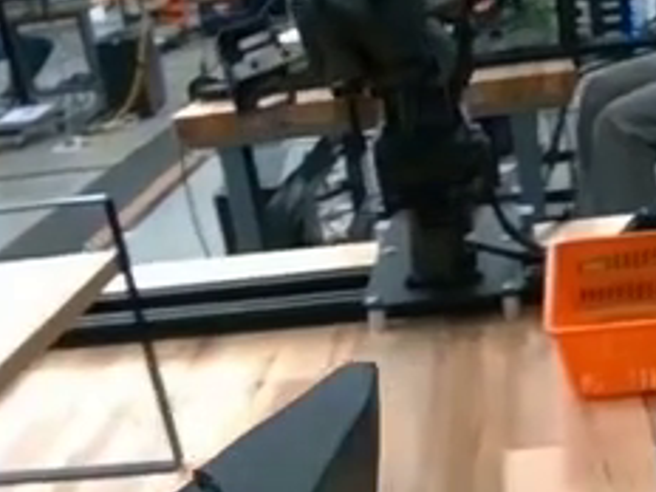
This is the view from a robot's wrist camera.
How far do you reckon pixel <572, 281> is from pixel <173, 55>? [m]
4.269 meters
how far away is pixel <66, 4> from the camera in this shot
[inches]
182.7 inches
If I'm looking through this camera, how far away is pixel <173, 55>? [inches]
185.8 inches
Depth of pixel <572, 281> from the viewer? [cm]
67.0 centimeters
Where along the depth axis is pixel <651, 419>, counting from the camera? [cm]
53.9 centimeters
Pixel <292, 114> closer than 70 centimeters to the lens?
nope
